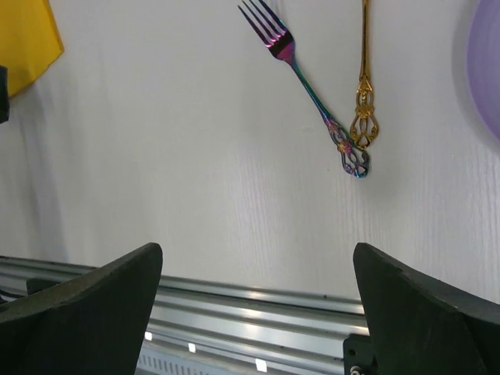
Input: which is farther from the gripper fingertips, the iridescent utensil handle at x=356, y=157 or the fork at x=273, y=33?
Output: fork
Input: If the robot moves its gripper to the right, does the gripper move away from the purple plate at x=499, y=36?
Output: No.
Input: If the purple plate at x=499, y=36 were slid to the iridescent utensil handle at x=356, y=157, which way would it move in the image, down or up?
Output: down
